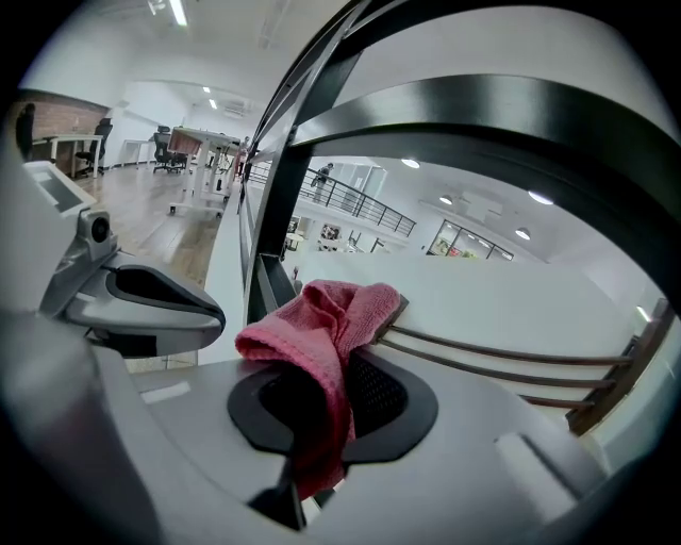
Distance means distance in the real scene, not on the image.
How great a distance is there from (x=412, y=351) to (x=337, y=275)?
1398mm

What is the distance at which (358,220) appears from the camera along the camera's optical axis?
5.072 m

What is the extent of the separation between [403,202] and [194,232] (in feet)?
22.138

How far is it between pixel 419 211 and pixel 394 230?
1731 millimetres

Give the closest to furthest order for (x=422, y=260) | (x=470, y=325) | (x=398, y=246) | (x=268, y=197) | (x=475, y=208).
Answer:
(x=268, y=197)
(x=470, y=325)
(x=422, y=260)
(x=475, y=208)
(x=398, y=246)

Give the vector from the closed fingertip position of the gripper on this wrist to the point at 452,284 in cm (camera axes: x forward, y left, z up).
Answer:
(106.2, -94.2, -10.9)

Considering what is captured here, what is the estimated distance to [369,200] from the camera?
17.870 feet

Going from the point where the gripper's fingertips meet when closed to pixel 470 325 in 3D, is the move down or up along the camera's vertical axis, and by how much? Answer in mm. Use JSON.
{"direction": "down", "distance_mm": 417}

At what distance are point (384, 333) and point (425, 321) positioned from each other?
0.456m

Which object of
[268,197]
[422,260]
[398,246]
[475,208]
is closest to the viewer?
[268,197]

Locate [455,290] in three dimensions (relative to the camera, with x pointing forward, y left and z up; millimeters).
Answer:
(1141, -949, -203)

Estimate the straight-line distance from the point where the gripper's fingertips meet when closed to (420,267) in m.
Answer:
1.505

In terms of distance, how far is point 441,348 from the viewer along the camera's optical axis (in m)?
1.120

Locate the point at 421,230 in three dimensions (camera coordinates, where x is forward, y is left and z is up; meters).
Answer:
(6.755, -3.722, 1.584)

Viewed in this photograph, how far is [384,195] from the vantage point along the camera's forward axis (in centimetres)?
545.6

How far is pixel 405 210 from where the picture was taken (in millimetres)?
6388

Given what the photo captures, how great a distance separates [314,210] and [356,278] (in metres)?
2.822

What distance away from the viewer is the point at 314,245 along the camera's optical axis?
16.308ft

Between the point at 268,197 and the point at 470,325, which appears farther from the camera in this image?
the point at 470,325

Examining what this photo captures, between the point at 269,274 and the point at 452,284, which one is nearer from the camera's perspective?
the point at 269,274

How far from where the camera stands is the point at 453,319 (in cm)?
110.9

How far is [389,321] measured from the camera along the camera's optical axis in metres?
1.501

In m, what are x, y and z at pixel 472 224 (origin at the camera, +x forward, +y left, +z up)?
(4.806, -4.871, 1.510)

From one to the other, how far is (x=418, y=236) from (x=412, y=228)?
54.9cm

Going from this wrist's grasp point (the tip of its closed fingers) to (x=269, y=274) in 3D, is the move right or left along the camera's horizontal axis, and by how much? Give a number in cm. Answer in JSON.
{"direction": "left", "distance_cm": 8.7}

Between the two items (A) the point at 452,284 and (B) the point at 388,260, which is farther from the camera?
(B) the point at 388,260

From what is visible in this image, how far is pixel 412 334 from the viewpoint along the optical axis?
53.10 inches
